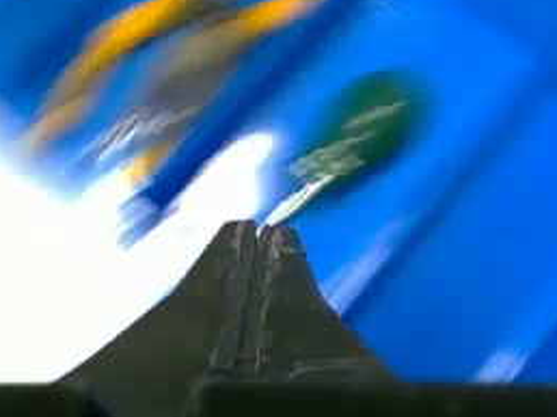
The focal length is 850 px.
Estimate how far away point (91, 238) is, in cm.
34.9
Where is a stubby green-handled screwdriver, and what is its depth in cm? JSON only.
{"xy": [372, 119], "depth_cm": 36.1}
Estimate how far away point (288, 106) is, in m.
0.367
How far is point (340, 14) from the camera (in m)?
0.376
